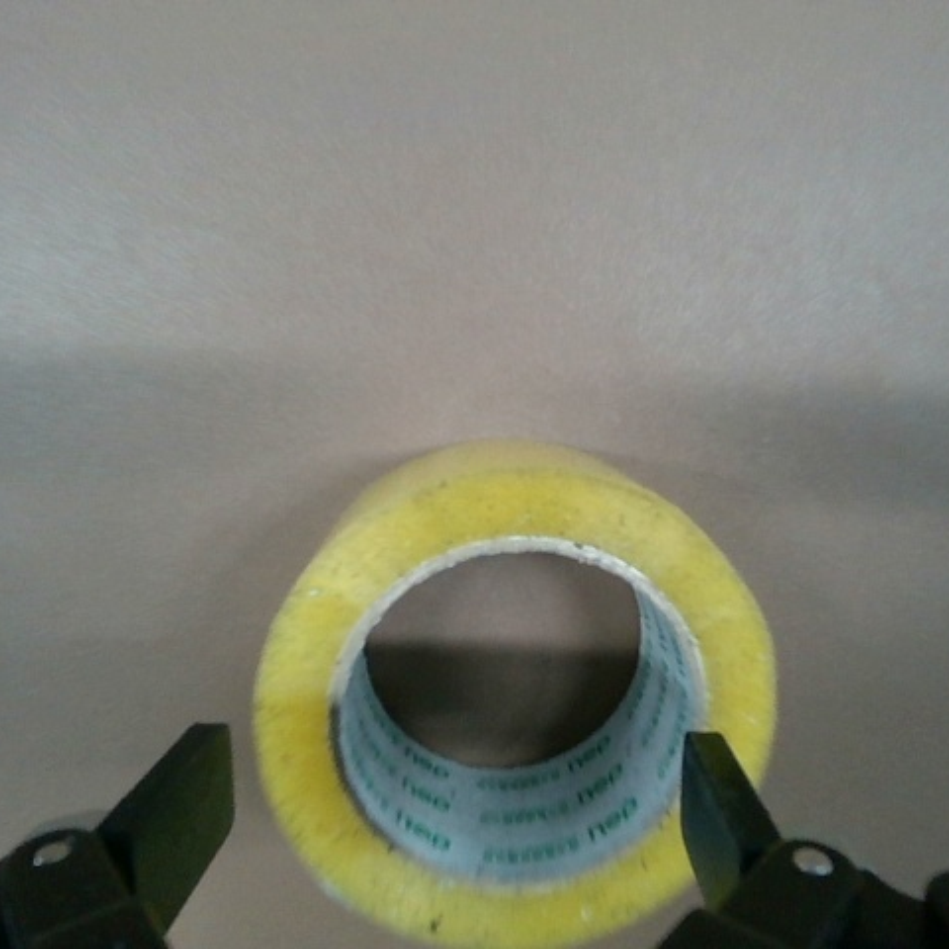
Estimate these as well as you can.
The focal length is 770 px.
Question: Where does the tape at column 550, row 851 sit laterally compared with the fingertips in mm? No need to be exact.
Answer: 20 mm right

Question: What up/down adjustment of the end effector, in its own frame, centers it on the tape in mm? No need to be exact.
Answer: 22 mm down

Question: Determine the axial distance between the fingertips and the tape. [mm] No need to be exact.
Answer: 7 mm

